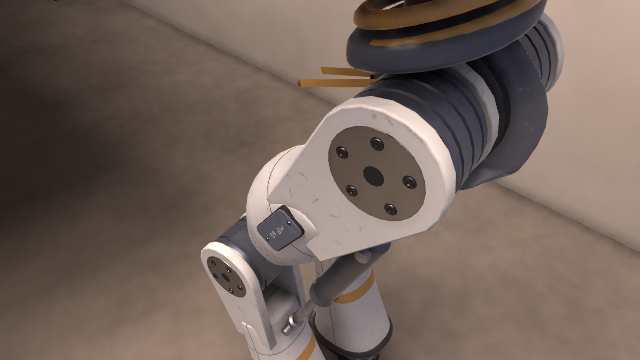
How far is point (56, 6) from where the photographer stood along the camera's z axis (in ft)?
6.705

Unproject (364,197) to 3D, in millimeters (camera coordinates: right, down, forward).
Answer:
(32, 13, 329)

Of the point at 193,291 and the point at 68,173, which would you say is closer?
the point at 193,291

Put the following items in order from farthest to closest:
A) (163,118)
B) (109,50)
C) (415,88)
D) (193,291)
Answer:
(109,50) → (163,118) → (193,291) → (415,88)

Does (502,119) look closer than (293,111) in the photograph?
Yes

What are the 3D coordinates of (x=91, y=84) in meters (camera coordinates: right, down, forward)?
(-0.802, -0.335, 1.595)

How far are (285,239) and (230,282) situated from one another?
0.196 m

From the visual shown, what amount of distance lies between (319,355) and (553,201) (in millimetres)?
833

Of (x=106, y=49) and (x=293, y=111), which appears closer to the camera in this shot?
(x=293, y=111)

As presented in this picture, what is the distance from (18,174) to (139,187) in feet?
1.127

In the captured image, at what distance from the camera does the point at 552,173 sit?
1178 millimetres

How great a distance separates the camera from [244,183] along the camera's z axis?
126.4 centimetres

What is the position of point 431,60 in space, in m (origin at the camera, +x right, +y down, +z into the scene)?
(0.070, -0.075, 0.285)

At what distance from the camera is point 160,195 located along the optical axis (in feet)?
3.994

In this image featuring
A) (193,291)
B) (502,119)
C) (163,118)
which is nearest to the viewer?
(502,119)

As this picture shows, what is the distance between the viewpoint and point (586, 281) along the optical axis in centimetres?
106.9

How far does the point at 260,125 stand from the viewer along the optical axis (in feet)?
4.791

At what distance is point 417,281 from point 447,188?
816mm

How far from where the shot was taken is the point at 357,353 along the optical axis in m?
0.811

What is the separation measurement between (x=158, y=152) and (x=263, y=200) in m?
1.023

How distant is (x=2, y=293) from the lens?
986 mm

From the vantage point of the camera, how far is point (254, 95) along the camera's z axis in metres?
1.585

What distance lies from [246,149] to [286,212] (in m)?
1.002
